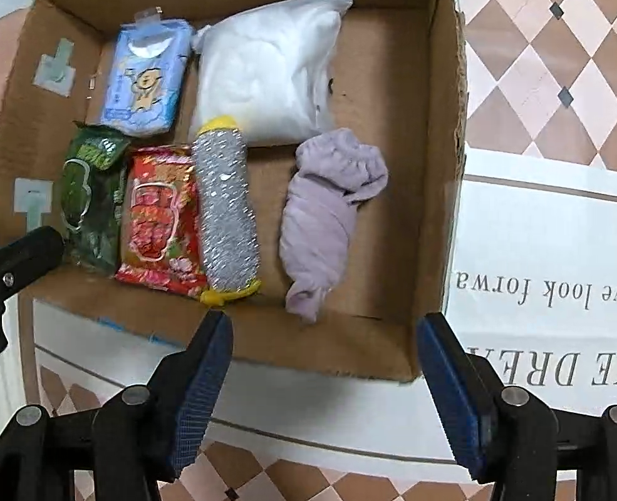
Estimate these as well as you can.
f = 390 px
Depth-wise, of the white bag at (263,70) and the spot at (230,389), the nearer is the white bag at (263,70).
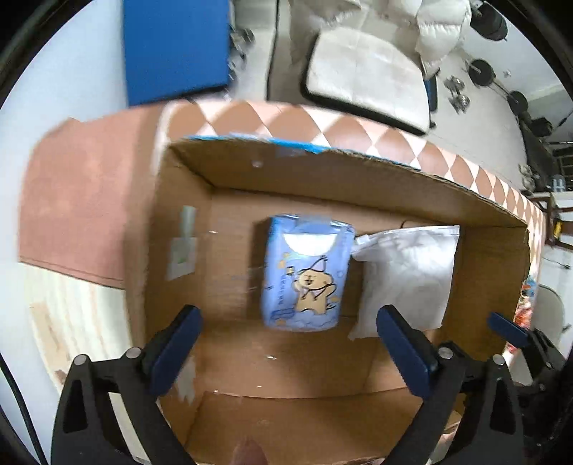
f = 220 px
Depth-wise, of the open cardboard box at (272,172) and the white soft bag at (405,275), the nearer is the open cardboard box.
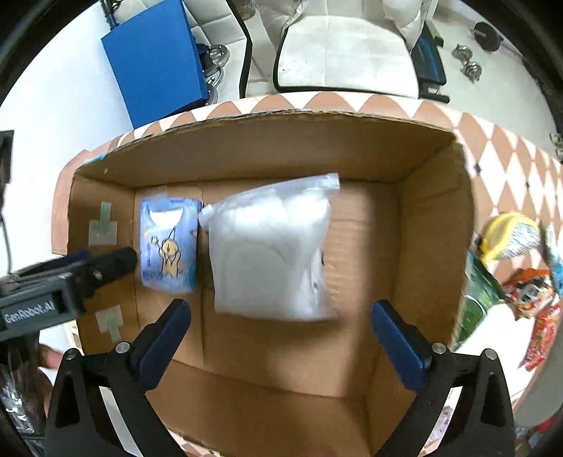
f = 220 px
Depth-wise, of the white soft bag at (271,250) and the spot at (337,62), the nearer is the white soft bag at (271,250).
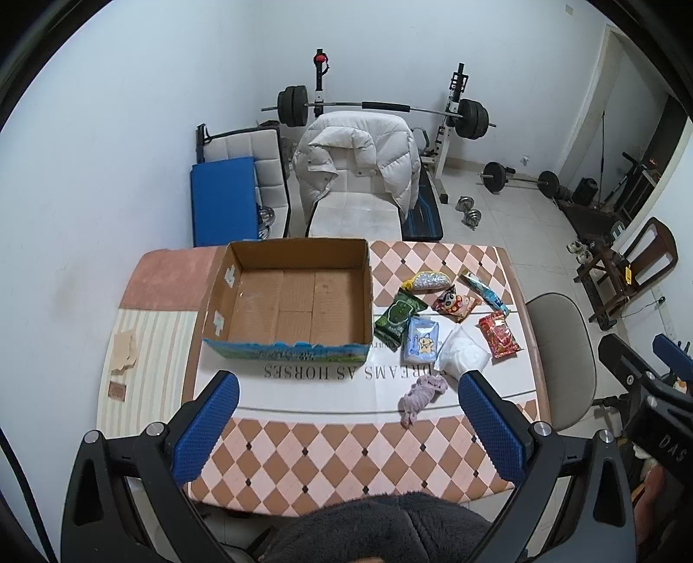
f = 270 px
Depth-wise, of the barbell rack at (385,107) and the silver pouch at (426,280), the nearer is the silver pouch.
